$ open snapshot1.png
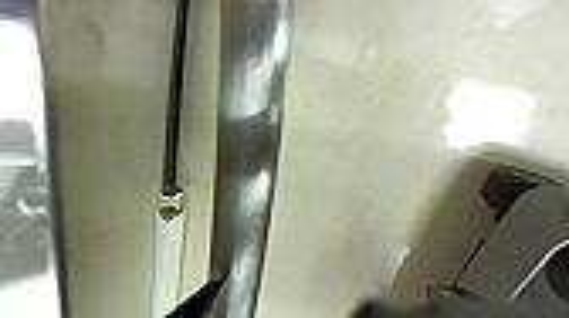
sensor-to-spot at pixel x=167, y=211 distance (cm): 82.2
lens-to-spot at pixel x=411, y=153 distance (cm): 69.4
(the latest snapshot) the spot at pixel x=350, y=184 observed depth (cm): 75.1
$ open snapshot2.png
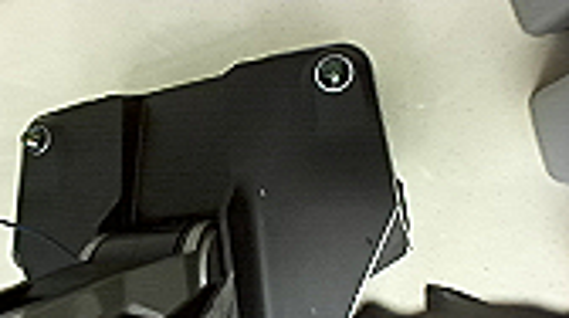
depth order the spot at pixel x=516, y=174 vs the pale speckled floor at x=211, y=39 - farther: pale speckled floor at x=211, y=39
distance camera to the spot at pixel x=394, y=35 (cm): 69.1
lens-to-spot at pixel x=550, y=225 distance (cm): 60.7
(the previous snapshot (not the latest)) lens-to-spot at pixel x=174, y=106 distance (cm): 77.0
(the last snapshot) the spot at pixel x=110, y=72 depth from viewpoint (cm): 86.0
